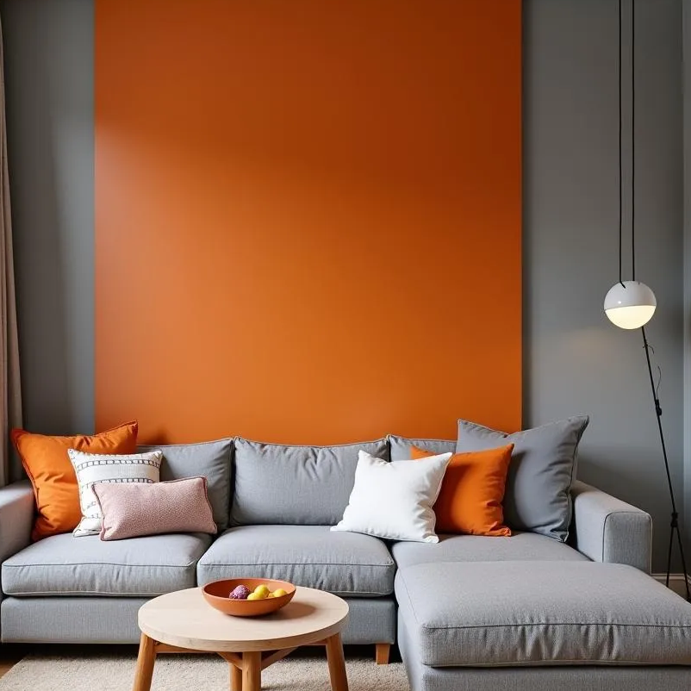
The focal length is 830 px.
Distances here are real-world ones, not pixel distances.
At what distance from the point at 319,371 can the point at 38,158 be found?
1.76 m

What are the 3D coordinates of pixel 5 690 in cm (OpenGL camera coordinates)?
(-122, -124, -293)

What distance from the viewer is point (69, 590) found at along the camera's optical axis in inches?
124

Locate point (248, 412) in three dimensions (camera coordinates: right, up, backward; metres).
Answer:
(-0.48, -0.33, -4.10)

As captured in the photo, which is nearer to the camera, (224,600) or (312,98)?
(224,600)

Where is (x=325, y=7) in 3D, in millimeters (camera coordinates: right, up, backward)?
(-102, 1679, -4128)

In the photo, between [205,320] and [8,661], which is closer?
[8,661]

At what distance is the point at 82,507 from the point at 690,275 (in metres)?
3.05

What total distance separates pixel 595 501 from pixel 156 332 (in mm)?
2186

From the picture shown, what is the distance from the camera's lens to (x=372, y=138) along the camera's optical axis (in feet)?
13.5

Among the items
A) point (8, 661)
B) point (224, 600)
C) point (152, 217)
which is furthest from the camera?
point (152, 217)

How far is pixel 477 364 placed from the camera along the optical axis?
4116mm

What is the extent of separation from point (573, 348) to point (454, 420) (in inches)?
27.3

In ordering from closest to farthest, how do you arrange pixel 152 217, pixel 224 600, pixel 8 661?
pixel 224 600, pixel 8 661, pixel 152 217

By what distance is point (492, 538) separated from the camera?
3443mm

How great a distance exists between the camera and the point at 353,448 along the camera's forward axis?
3.88 metres

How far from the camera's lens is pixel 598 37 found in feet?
13.8

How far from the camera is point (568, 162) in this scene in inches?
165

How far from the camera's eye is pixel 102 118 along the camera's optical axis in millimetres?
4094

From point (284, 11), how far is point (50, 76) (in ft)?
3.99

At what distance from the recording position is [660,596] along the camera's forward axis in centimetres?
258

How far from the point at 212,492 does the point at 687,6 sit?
329cm

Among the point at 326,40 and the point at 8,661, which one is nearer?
the point at 8,661
